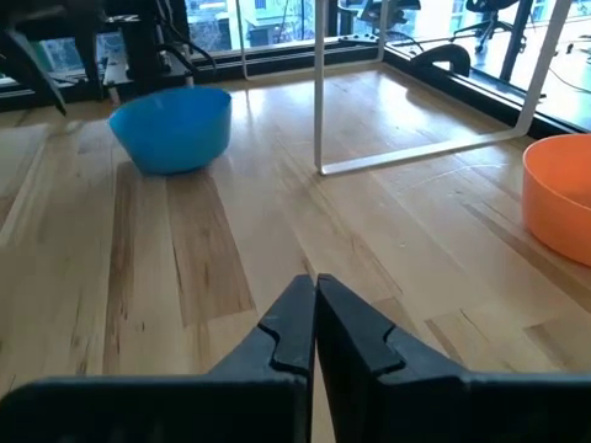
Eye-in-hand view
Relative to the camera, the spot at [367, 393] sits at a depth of 0.064 metres.
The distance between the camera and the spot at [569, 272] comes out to 0.259 metres.
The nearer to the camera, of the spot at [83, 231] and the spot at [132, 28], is the spot at [83, 231].
